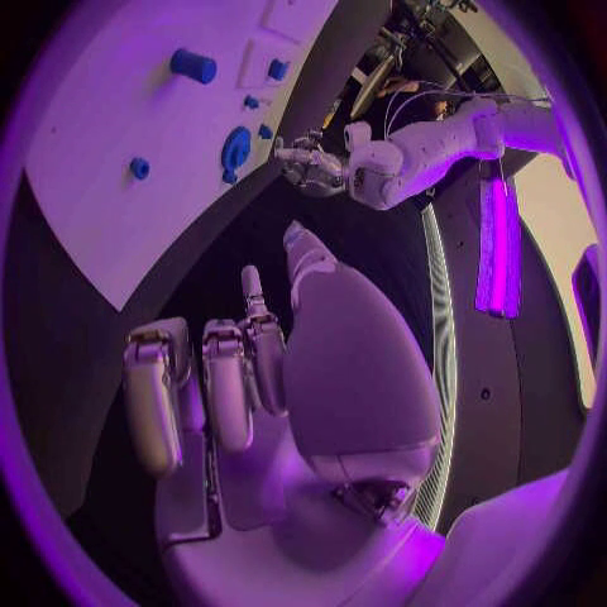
[request] I need to know which is nearer the camera, point (230, 149) or point (190, 171).
[reply] point (190, 171)
[request] What's the depth to point (230, 163), in cm? Number only.
[reply] 22
[request] how far apart point (192, 197) and point (165, 163)
[cm] Number only.
[reply] 9
[request] How far does point (192, 197) lie from the point of view of this shot, in cm? Number only.
[reply] 20
